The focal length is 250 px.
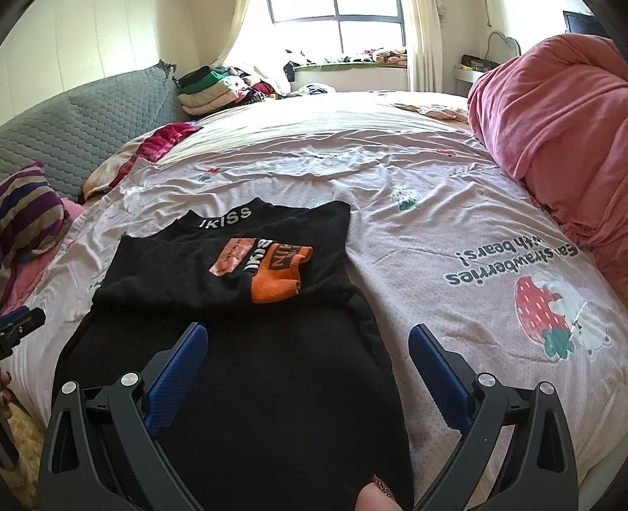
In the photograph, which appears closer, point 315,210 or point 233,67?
point 315,210

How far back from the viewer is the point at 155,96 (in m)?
1.215

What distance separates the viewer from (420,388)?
149mm

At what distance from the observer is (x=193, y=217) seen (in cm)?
41.1

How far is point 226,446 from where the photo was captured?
0.147m

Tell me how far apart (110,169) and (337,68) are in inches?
99.05

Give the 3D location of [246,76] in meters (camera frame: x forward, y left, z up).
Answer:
(1.751, 0.591, 1.596)

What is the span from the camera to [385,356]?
0.188m

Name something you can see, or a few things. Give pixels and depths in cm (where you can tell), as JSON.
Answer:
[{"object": "orange cuff", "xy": [276, 281], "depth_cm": 26.8}, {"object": "window", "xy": [334, 13]}, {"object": "bunched pink quilt", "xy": [555, 124]}]

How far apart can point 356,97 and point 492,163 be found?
41.05 inches

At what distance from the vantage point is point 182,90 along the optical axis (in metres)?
1.502

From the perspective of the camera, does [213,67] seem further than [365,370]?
Yes

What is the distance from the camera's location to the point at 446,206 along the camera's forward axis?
34.6 cm

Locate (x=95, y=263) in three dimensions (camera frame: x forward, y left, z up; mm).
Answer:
(378, 460, -16)

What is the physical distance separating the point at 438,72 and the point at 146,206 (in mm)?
3024

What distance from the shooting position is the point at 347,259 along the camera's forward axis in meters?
0.285

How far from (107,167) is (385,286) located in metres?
1.163
